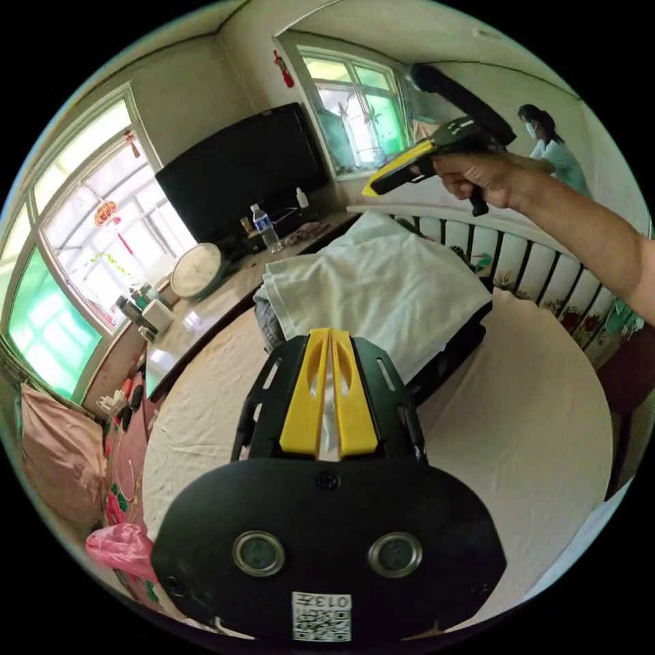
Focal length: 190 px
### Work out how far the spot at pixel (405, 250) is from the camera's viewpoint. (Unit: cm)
25.7

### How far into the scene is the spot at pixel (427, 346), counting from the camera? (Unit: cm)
19.4

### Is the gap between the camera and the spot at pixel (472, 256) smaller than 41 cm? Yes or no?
No

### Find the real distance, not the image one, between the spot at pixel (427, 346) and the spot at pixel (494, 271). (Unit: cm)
79.7

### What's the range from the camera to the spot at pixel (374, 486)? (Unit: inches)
1.7

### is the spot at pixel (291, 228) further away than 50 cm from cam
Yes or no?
Yes

